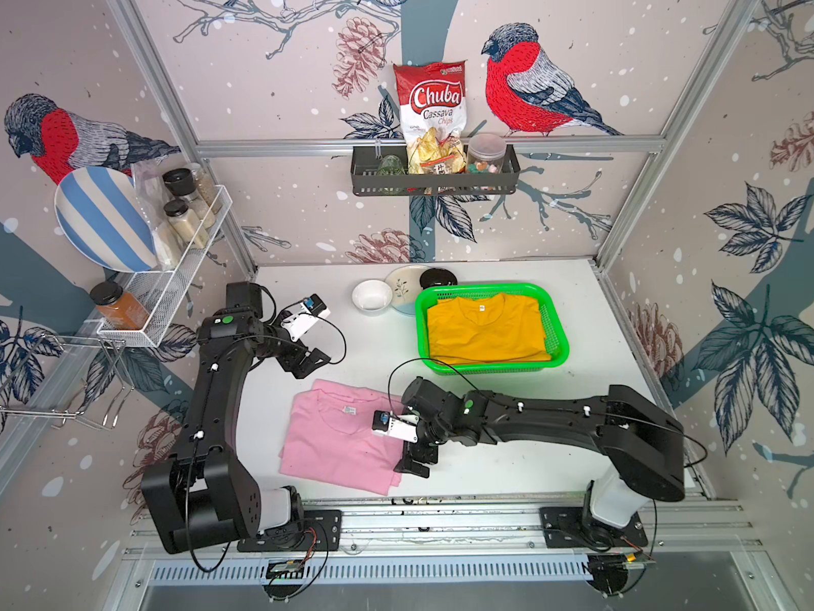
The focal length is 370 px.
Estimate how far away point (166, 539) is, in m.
0.41
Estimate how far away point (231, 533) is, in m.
0.42
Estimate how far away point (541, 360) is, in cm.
93.0
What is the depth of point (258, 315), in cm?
66.5
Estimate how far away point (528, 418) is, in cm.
53.8
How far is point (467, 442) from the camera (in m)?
0.60
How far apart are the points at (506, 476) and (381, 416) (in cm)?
35.0
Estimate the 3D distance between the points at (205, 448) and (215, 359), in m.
0.13
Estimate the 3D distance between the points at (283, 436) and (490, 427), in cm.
52.9
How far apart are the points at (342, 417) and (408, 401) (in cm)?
30.7
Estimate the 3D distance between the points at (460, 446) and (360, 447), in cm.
22.9
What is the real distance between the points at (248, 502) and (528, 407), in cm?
39.2
